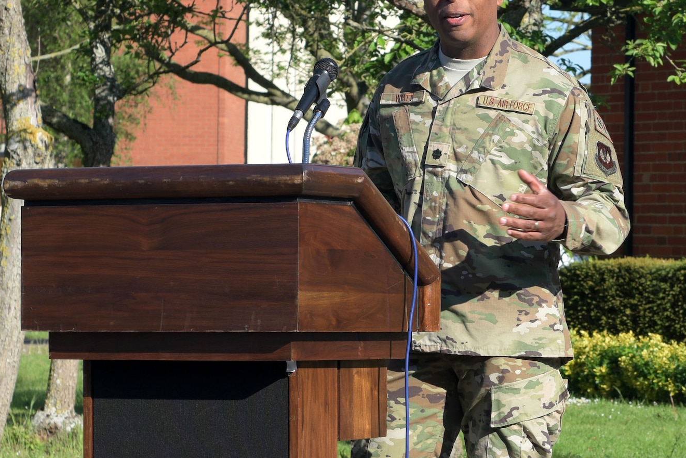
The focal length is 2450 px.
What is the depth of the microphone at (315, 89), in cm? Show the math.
Edge pixels: (325, 57), (291, 130)
Actual size across the line of sight ~ 19.8 cm
Size in the image = sqrt((325 - 291)**2 + (130 - 57)**2) = 81 px
Distance from the camera = focal length * actual size / size in the image = 2450 * 19.8 / 81 = 598.9 cm
